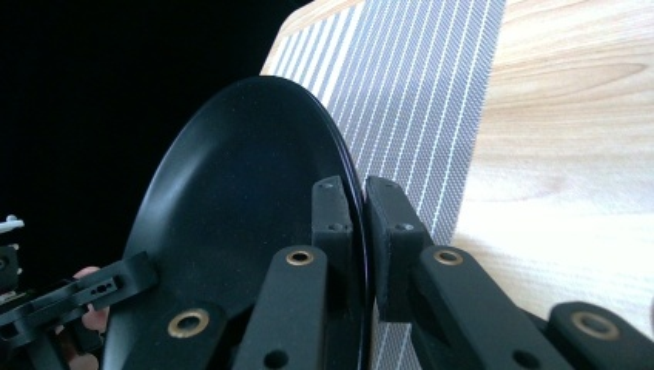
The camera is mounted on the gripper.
Work out how far the spot at pixel (235, 114) is from the camera's viewpoint.
8.1 inches.
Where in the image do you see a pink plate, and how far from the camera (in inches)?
No pink plate visible.
Looking at this photo, what's the depth of the spot at pixel (577, 99)?
6.8 inches.
